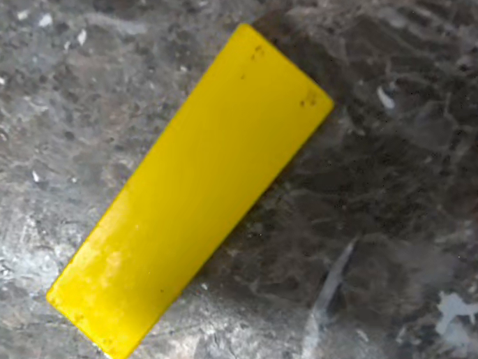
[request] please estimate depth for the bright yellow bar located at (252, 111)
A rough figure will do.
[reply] ~0.12 metres
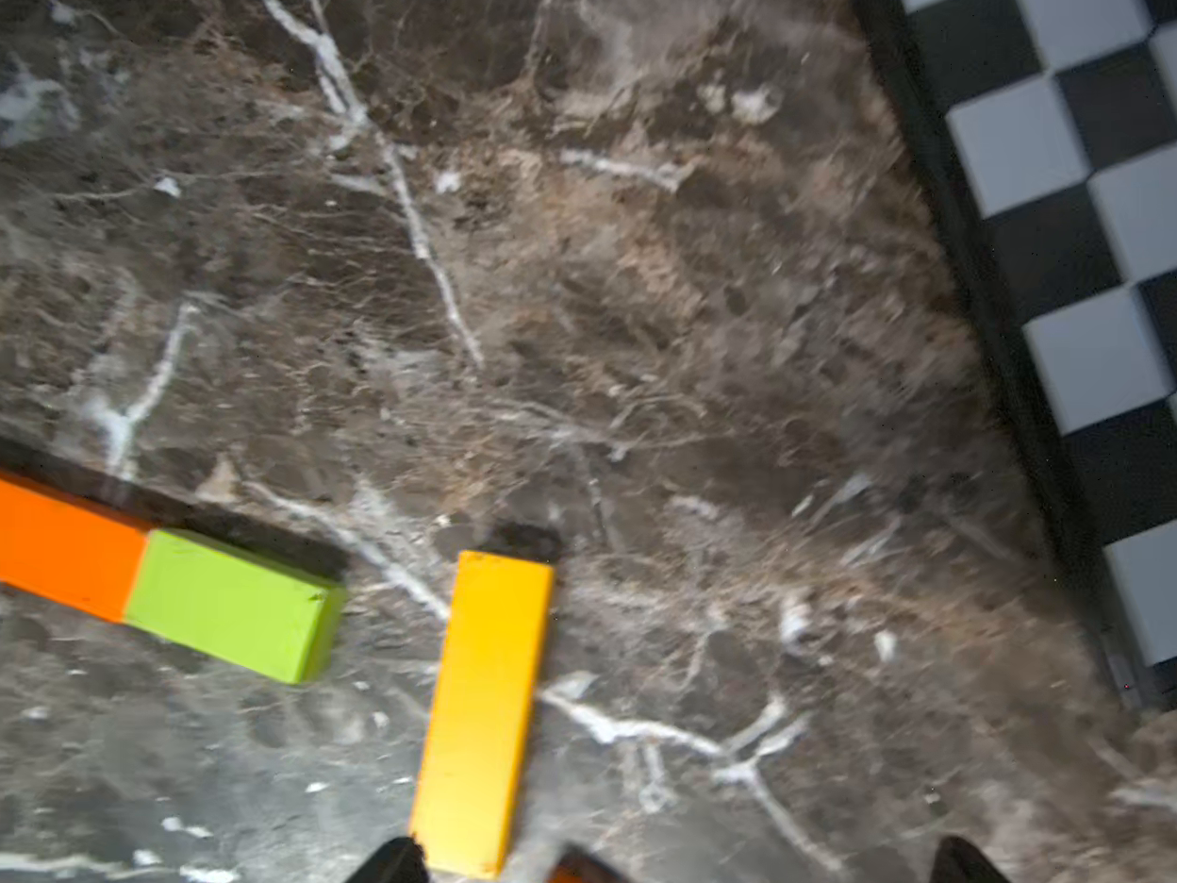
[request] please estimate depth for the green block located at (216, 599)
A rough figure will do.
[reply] ~0.20 metres
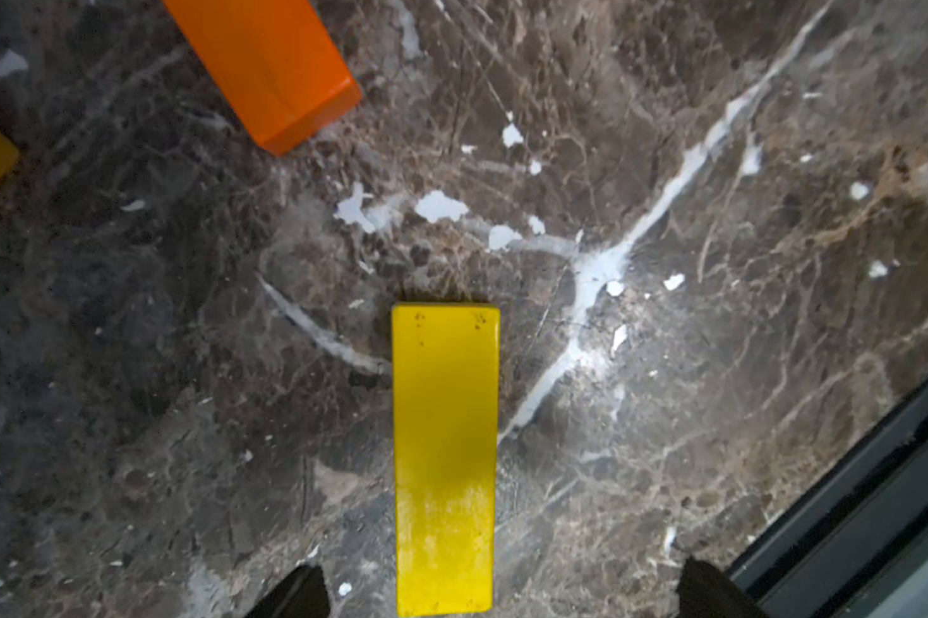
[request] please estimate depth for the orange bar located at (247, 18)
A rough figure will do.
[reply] ~0.10 metres
